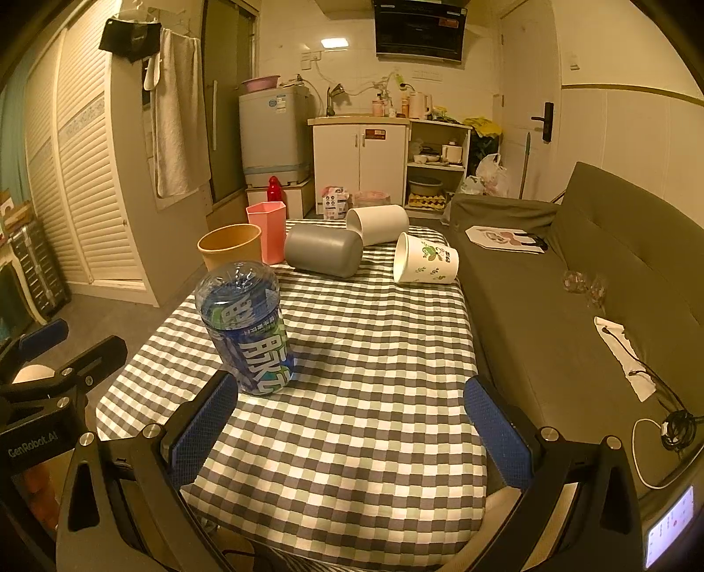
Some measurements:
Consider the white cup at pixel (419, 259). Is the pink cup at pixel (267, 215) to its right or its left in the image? Left.
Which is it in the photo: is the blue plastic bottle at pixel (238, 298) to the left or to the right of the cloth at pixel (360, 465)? Left.
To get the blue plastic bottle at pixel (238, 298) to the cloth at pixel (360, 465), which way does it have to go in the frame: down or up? Down.
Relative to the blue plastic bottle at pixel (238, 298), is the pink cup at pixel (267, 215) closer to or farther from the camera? Farther.
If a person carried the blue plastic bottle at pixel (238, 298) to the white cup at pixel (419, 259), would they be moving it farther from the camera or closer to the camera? Farther.
